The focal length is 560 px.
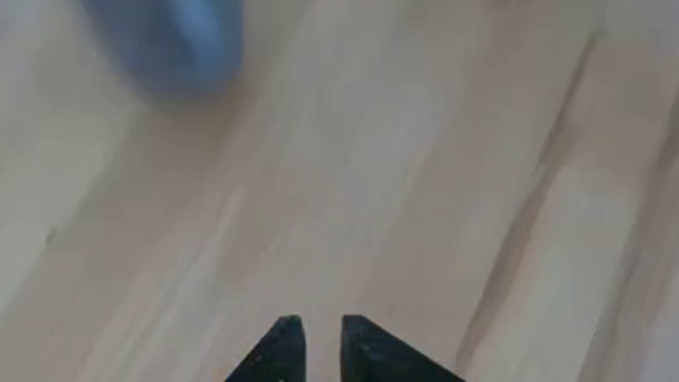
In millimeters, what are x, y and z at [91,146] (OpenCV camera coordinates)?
(-127, -23, 275)

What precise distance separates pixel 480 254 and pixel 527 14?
5.59 inches

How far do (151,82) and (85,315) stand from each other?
11.8 cm

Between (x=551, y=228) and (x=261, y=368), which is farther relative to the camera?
(x=551, y=228)

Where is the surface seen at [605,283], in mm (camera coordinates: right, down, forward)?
(114, 41, 258)

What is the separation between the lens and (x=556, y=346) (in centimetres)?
24.4

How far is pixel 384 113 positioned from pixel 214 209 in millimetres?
98

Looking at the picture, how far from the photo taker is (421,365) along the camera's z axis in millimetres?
83

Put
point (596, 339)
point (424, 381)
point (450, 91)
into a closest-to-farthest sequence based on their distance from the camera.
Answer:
point (424, 381) < point (596, 339) < point (450, 91)

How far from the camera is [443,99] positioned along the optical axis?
29.7cm

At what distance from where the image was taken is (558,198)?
0.275 m

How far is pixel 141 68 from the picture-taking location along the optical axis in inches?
10.43

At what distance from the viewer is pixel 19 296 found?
239 mm

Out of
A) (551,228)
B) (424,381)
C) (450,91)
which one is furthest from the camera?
(450,91)

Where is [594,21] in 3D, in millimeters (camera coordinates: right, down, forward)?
(132, -88, 322)

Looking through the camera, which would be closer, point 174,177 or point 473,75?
point 174,177

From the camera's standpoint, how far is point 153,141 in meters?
0.278

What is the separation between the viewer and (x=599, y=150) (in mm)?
288

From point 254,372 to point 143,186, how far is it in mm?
209

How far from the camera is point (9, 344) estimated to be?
0.229 m

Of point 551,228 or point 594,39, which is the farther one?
point 594,39

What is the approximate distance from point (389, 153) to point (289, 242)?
6.7 centimetres

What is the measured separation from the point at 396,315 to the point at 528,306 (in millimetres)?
57
